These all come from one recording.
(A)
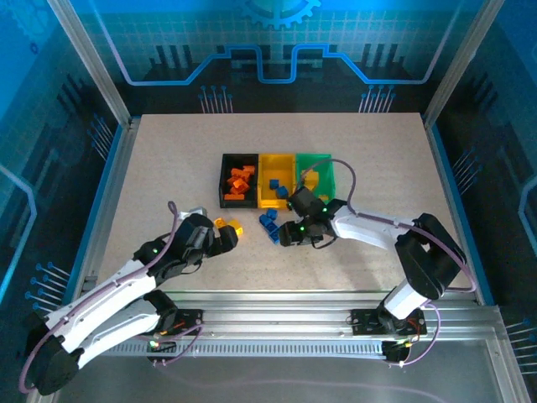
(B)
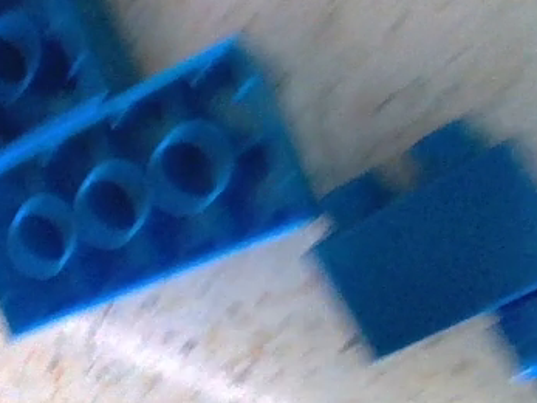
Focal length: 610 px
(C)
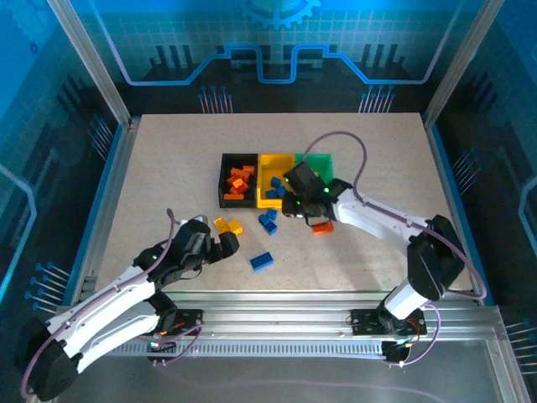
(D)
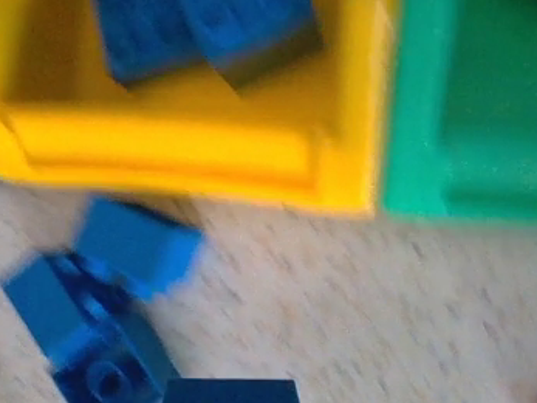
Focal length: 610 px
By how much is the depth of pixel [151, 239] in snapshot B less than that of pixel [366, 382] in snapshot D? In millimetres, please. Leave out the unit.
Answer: 90
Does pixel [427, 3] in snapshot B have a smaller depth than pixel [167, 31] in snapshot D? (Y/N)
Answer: Y
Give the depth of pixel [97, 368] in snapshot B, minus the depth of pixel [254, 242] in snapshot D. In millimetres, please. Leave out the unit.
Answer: -71
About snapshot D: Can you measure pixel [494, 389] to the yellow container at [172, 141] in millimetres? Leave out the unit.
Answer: 123
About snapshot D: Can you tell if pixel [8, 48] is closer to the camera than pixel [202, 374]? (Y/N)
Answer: Y
